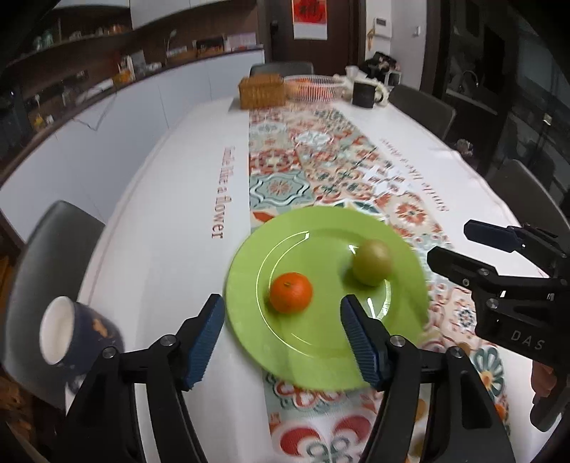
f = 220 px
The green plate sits 18 centimetres from the camera.
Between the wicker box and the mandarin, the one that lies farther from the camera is the wicker box.
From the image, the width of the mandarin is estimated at 4 centimetres.
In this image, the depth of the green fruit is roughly 20 centimetres.
